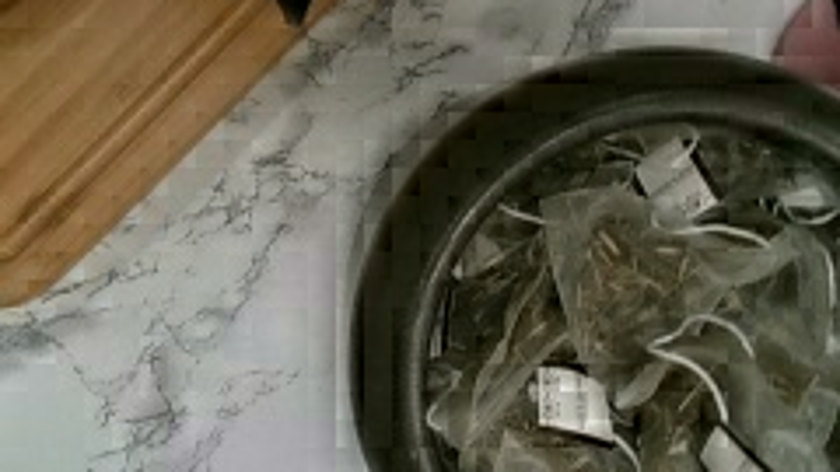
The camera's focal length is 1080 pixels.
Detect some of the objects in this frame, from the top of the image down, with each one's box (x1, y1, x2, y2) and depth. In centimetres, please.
tea bag: [696, 129, 788, 210]; 26.5 cm
tea bag: [508, 143, 634, 210]; 26.5 cm
tea bag: [542, 189, 693, 385]; 25.2 cm
tea bag: [444, 217, 546, 357]; 26.1 cm
tea bag: [738, 224, 840, 371]; 25.2 cm
tea bag: [686, 231, 798, 294]; 24.9 cm
tea bag: [427, 353, 480, 448]; 25.9 cm
tea bag: [798, 381, 840, 448]; 25.4 cm

